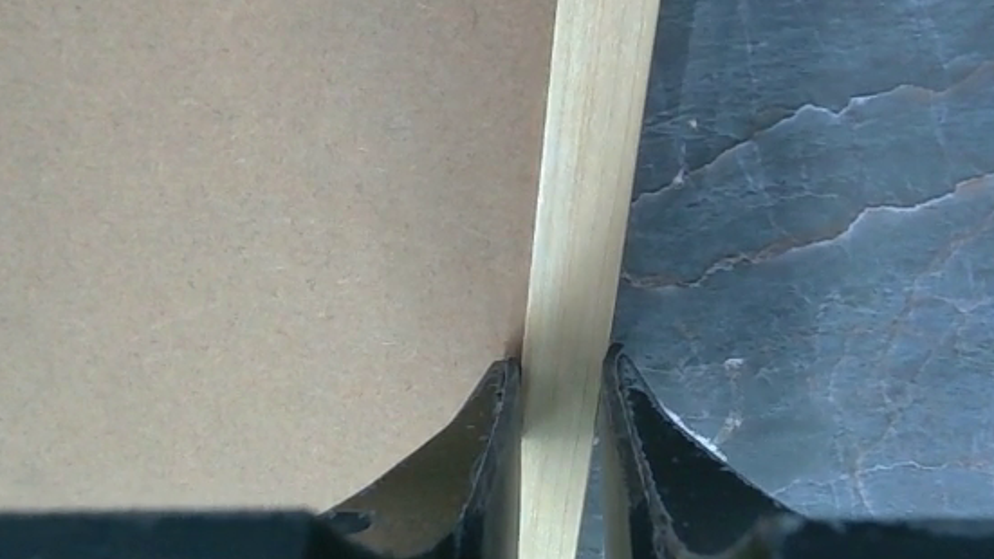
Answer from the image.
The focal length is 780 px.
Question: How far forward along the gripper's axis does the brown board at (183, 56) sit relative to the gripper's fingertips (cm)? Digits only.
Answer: 3.8

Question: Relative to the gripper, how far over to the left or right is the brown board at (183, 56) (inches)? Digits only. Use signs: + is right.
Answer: -2.7

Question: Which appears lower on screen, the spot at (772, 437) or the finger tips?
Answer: the spot at (772, 437)

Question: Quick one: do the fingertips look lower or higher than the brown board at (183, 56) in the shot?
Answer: lower

